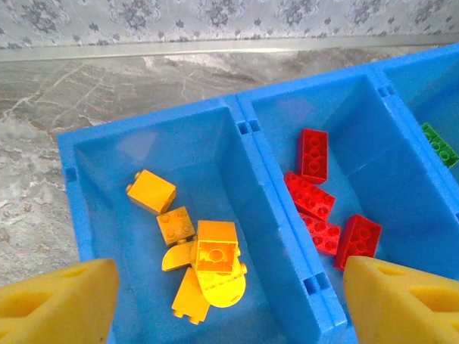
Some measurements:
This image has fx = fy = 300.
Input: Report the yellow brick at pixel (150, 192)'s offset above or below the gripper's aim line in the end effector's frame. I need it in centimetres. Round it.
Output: Move 9 centimetres down.
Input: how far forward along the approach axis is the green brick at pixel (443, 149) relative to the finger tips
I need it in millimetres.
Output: I'd say 295 millimetres.
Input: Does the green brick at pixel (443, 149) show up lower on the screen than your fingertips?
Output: No.
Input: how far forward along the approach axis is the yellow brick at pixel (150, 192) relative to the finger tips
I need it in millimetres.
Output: I'd say 191 millimetres.
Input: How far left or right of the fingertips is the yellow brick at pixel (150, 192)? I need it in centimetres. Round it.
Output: My estimate is 8 centimetres left.
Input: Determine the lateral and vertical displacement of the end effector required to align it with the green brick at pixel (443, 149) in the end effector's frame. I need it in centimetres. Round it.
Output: It's 28 centimetres right and 8 centimetres down.
